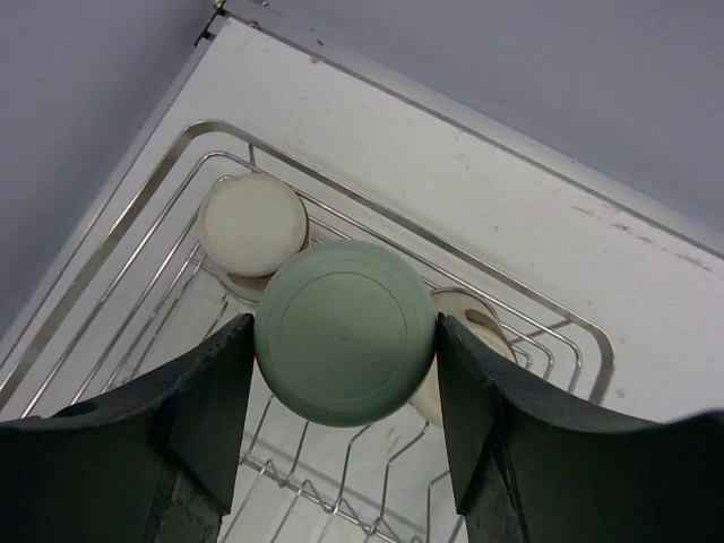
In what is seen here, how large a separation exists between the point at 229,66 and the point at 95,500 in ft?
1.37

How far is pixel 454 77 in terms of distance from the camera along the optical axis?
1.331 ft

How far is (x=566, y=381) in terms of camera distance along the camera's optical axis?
37.8cm

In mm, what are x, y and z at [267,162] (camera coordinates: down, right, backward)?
(-99, -90, -389)

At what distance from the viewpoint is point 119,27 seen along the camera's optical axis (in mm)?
349

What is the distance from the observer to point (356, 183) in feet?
1.29

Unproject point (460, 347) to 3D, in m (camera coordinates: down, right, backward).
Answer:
(0.018, 0.023, -0.110)

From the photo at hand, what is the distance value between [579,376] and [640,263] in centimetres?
12.4

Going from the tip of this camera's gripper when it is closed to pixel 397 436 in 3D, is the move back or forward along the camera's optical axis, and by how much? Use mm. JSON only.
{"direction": "forward", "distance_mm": 208}

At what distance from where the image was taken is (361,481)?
0.35 m

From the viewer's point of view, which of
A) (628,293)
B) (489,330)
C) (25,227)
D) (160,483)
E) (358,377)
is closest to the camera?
(160,483)

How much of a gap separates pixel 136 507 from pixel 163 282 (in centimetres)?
31.4

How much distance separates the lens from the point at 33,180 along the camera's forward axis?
1.103 feet

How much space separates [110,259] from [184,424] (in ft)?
1.05

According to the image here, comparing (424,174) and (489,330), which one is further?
(424,174)

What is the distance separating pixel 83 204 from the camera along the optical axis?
0.37 meters

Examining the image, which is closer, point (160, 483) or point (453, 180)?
point (160, 483)

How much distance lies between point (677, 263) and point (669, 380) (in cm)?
11.0

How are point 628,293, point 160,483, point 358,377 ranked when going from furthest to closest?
point 628,293 > point 358,377 > point 160,483

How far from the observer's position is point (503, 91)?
0.39m

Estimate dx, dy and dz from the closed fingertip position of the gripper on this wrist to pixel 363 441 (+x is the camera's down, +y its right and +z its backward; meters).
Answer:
(0.109, 0.004, -0.205)

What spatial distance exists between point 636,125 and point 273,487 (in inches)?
16.18

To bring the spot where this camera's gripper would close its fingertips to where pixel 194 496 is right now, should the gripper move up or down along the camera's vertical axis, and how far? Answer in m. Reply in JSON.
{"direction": "down", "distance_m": 0.026}

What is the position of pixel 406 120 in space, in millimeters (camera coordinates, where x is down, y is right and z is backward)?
(-144, 35, -412)

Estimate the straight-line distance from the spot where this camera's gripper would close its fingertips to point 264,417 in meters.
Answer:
0.23

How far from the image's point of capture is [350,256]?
0.14m

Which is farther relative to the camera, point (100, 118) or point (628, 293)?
point (628, 293)
